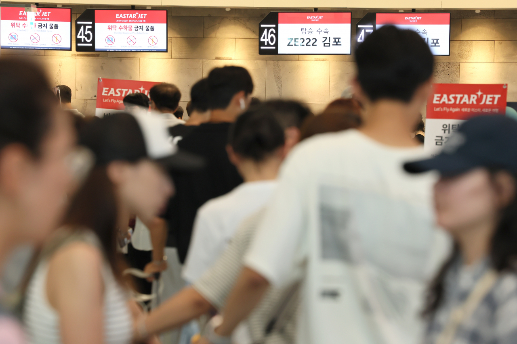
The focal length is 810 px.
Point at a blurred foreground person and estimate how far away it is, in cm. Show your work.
Location: (236, 242)
Opposite edges: (234, 342), (278, 100)
Apparent size = sqrt((278 - 234)**2 + (342 - 100)**2) = 246 px
Physical size ~ 69.1 cm
Depth = focal length * physical size / apparent size = 810 * 69.1 / 246 = 227.5 cm
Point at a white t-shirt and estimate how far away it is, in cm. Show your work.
Location: (223, 224)
Opposite edges: (182, 275), (263, 180)
Apparent size = sqrt((263 - 182)**2 + (275 - 180)**2) = 125 px
Physical size ~ 40.3 cm
Depth = focal length * physical size / apparent size = 810 * 40.3 / 125 = 261.1 cm
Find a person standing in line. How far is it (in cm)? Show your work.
Location: (212, 150)
Opposite edges: (179, 258), (238, 67)
Apparent size = sqrt((238 - 179)**2 + (258 - 67)**2) = 200 px
Physical size ~ 86.6 cm
Depth = focal length * physical size / apparent size = 810 * 86.6 / 200 = 350.7 cm
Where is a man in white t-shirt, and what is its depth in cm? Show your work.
Location: (246, 193)
Opposite edges: (185, 279), (295, 102)
Apparent size = sqrt((295 - 185)**2 + (279 - 102)**2) = 208 px
Physical size ~ 67.2 cm
Depth = focal length * physical size / apparent size = 810 * 67.2 / 208 = 261.7 cm
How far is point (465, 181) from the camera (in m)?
1.82
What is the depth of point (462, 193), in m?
1.83
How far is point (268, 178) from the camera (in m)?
2.59
